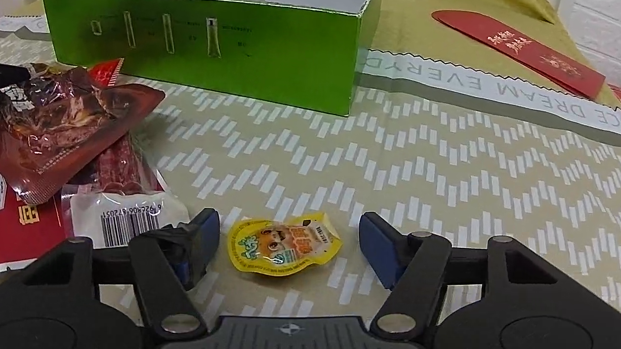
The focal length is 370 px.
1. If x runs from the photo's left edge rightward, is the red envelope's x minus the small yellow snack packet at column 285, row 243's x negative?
No
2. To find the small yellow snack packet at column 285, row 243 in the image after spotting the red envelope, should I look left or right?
Left
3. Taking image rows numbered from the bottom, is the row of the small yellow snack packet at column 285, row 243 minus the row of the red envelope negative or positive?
Negative
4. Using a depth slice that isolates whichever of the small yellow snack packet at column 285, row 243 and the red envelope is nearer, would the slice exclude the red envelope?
Yes
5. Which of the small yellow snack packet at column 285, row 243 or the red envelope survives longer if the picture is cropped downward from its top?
The small yellow snack packet
